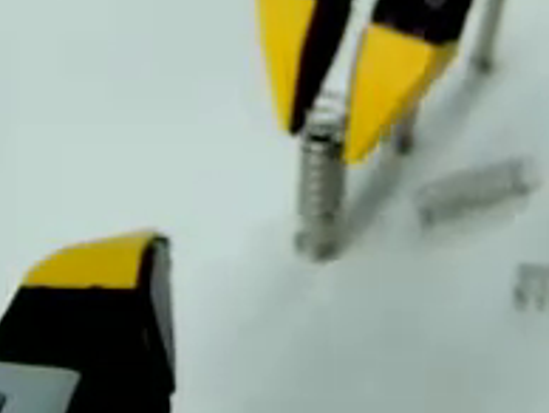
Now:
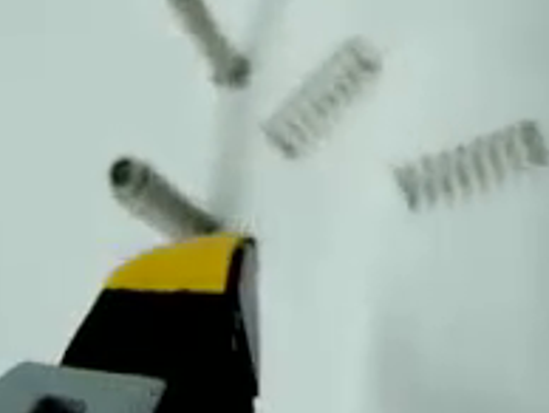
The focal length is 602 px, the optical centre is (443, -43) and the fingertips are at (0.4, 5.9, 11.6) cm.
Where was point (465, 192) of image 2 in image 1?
out of view
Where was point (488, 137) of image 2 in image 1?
out of view
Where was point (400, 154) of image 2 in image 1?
[527, 261]
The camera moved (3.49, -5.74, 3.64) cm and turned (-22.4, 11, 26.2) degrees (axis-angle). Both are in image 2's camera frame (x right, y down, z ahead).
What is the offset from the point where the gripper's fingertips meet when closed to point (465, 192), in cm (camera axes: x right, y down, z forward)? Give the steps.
In image 1: out of view, so can't triangulate
Estimated depth ≈ 19.8 cm
Right of the camera ≈ 0.7 cm
Down from the camera ≈ 8.1 cm
From the fingertips = (right, down, depth) − fingertips = (0.7, 8.1, 19.8) − (0.4, 5.9, 11.6) = (0.3, 2.2, 8.2) cm
Would closing now pinch that exact spot? no
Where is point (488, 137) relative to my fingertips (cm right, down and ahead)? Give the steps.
In image 1: out of view, so can't triangulate
Estimated depth ≈ 21.2 cm
Right of the camera ≈ 1.6 cm
Down from the camera ≈ 6.5 cm
From the fingertips = (right, down, depth) − fingertips = (1.6, 6.5, 21.2) − (0.4, 5.9, 11.6) = (1.2, 0.6, 9.6) cm
Would closing now pinch that exact spot? no
